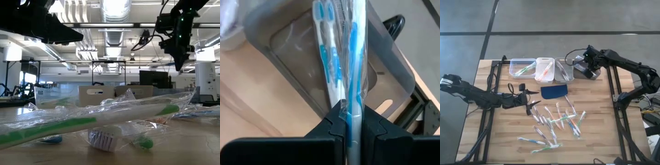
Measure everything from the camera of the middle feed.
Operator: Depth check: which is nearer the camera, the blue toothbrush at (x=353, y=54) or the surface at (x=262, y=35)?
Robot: The blue toothbrush at (x=353, y=54).
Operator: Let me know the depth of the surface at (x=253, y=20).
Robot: 21.7 cm.
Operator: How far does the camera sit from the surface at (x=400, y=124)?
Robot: 27.9 cm.
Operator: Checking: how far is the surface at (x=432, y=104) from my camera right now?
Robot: 28.6 cm.
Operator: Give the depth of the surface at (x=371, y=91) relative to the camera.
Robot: 27.4 cm.
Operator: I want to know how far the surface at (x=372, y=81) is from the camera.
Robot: 27.3 cm.
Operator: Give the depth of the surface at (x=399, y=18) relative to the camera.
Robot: 24.4 cm.
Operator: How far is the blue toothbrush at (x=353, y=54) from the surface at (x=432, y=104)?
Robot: 28.9 cm.
